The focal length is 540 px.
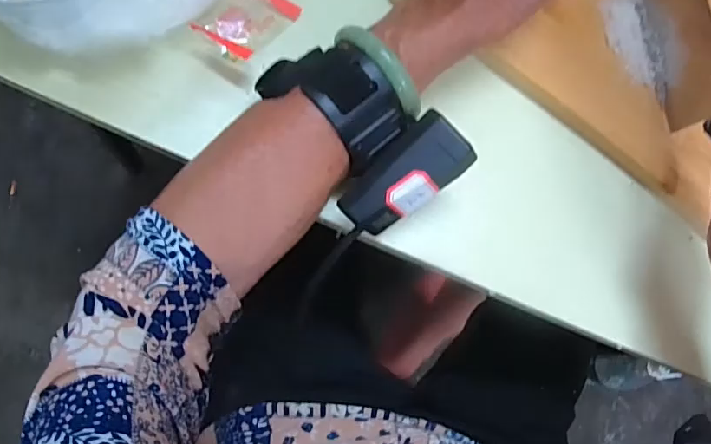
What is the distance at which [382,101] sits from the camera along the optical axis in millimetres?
264

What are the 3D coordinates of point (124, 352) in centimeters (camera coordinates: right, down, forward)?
(-10.1, 5.3, 21.0)

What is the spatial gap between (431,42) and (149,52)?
0.172m

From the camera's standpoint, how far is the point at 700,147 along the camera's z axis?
343mm

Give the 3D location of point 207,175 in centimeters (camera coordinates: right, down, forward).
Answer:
(-7.1, -2.3, 25.0)

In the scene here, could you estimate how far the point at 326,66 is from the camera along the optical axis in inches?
10.20

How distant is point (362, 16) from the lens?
334 mm

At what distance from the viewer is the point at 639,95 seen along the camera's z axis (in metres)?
0.347

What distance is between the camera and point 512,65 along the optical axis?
337 millimetres

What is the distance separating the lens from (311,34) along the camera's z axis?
1.067ft

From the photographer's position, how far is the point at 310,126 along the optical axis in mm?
257

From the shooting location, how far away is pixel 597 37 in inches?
13.67

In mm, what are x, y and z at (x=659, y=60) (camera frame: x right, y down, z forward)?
(223, -128, 343)
